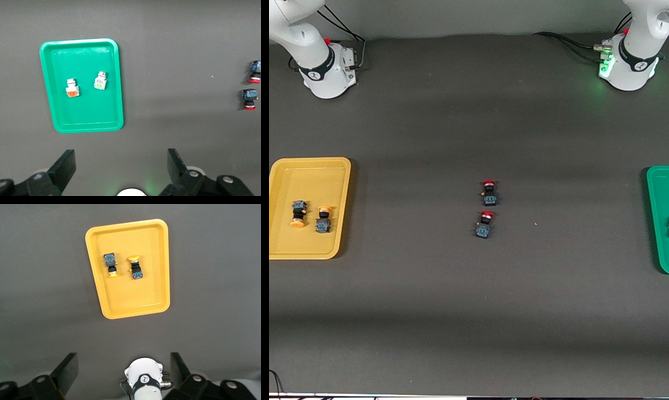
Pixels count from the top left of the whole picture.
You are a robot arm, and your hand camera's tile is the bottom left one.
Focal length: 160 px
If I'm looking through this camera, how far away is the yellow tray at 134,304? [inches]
24.9in
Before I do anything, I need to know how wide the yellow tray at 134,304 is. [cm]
26.4cm
